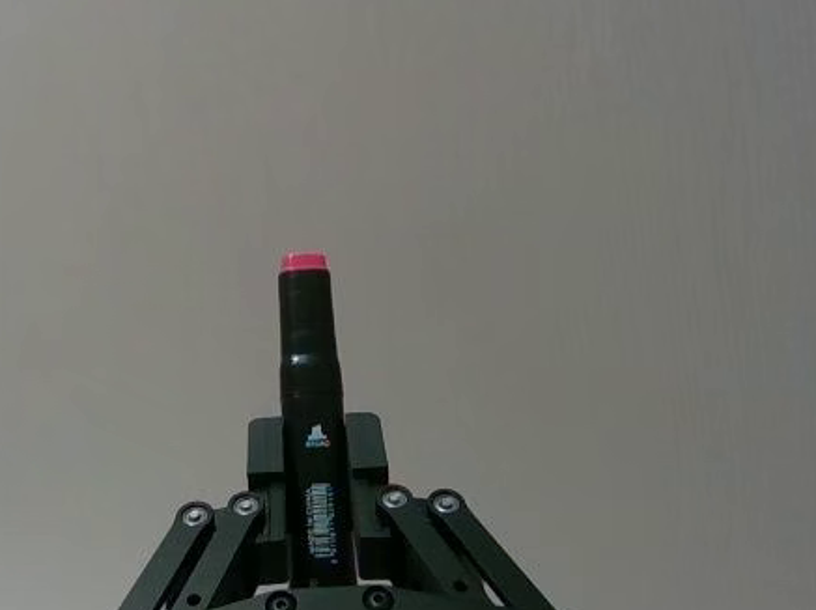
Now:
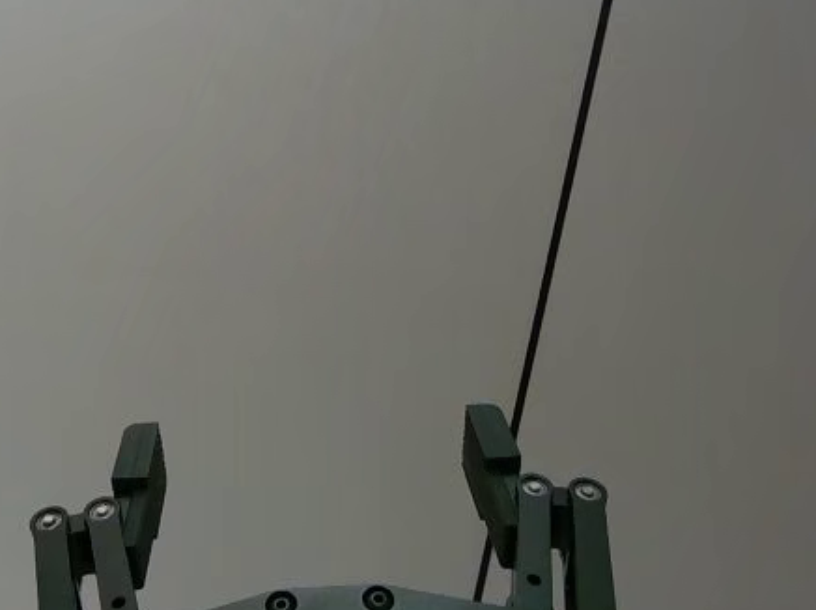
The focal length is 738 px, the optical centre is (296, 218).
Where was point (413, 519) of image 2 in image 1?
out of view
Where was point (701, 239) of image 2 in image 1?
out of view
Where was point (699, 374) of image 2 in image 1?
out of view
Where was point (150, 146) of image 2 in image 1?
out of view
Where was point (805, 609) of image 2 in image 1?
out of view
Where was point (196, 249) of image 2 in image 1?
out of view
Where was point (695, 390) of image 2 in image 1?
out of view
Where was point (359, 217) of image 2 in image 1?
out of view
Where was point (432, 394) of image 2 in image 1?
out of view
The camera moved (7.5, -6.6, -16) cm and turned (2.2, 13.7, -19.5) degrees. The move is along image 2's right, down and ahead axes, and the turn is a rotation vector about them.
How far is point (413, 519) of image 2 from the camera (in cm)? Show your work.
In image 1: out of view, so can't triangulate
Depth ≈ 37.8 cm
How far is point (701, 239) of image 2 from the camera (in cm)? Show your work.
In image 1: out of view, so can't triangulate
Depth ≈ 32.0 cm
